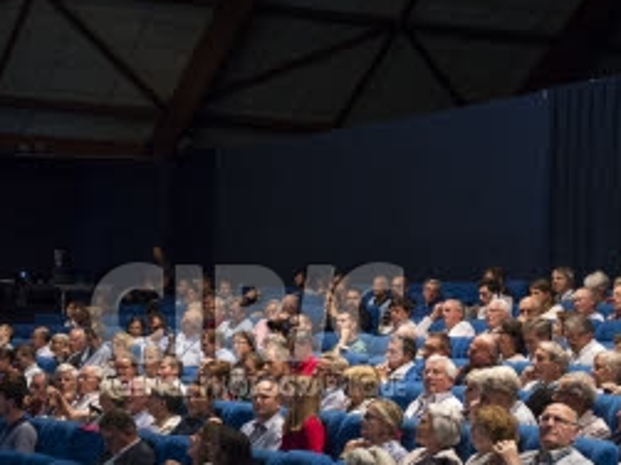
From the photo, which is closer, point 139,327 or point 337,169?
point 139,327

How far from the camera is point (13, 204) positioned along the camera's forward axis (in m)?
17.3

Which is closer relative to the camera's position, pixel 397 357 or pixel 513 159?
pixel 397 357

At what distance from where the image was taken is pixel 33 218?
17316 mm

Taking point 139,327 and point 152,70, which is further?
point 152,70

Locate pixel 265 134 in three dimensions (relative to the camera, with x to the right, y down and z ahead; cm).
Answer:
(-44, -95, 1640)

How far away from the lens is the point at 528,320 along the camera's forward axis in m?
9.01

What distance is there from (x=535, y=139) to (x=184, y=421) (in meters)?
6.52

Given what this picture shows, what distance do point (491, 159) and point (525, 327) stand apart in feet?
16.2

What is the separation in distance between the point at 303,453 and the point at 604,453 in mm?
1177

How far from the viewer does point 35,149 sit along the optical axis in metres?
15.8

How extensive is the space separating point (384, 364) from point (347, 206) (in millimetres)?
5537

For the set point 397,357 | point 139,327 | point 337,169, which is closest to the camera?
point 397,357

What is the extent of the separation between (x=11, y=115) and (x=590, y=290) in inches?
293

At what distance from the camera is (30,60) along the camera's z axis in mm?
15116

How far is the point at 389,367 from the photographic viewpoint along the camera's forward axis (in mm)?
8675

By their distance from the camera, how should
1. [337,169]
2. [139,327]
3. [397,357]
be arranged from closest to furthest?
1. [397,357]
2. [139,327]
3. [337,169]

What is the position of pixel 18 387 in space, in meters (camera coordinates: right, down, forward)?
(-1.39, 0.74, 7.94)

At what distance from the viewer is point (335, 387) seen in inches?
341

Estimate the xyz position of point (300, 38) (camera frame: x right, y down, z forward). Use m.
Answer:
(-0.09, -1.77, 15.46)

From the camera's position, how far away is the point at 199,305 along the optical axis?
12.1m

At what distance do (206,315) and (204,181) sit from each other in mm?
3962

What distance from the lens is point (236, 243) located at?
15903 millimetres
